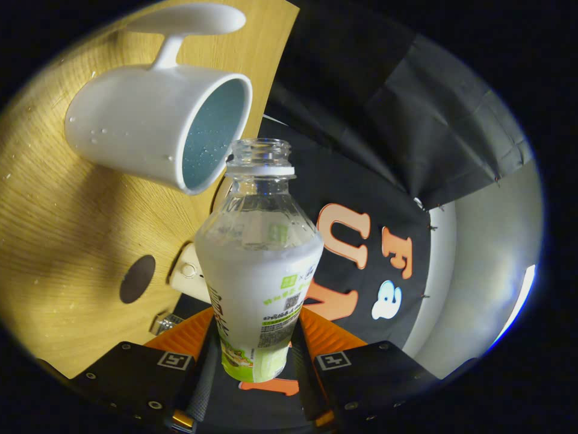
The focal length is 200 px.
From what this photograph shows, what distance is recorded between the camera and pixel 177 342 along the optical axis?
71mm

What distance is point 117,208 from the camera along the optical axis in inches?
5.23

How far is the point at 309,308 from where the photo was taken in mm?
644

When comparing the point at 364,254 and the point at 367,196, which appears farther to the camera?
the point at 367,196

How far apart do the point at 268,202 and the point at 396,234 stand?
1.154 meters

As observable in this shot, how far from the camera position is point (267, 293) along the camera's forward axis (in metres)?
0.073

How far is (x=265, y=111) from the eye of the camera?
3.054 ft

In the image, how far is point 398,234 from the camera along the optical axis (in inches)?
41.05

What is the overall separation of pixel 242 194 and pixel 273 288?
46 mm

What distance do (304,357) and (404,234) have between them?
123.0 cm

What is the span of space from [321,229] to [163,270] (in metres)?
0.630

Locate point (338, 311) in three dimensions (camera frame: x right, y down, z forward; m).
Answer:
(0.210, 0.423, 0.685)

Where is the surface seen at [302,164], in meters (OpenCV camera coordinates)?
(0.072, -0.293, 0.932)

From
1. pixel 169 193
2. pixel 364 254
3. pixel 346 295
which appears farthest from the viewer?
pixel 364 254

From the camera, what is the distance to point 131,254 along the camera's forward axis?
0.591 feet

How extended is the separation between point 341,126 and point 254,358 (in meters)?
1.092

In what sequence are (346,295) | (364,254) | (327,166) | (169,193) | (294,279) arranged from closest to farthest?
(294,279)
(169,193)
(346,295)
(364,254)
(327,166)

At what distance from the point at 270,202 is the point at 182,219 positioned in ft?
0.953

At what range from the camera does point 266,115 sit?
0.954m

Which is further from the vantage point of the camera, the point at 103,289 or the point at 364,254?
the point at 364,254

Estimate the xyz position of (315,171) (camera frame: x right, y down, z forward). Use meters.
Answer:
(0.136, -0.255, 0.944)

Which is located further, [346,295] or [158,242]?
[346,295]

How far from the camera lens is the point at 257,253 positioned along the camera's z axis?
0.225 ft
